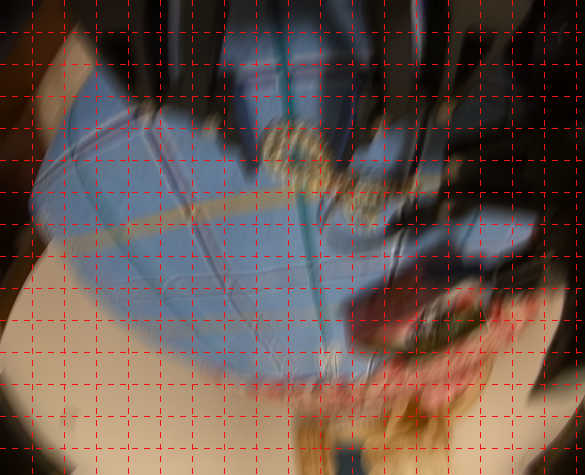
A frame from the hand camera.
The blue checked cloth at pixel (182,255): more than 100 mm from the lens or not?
yes

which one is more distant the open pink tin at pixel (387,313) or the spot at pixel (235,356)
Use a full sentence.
Of the open pink tin at pixel (387,313) and the spot at pixel (235,356), the more remote from the camera is the spot at pixel (235,356).

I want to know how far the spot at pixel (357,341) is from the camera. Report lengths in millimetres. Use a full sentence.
Seen from the camera, the spot at pixel (357,341) lies at a depth of 201 mm.

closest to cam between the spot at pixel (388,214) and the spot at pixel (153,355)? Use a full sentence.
Between the spot at pixel (388,214) and the spot at pixel (153,355), the one more in the foreground is the spot at pixel (388,214).

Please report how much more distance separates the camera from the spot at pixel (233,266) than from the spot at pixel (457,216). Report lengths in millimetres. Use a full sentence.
The spot at pixel (233,266) is farther from the camera than the spot at pixel (457,216) by 78 mm.

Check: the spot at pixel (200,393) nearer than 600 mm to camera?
no

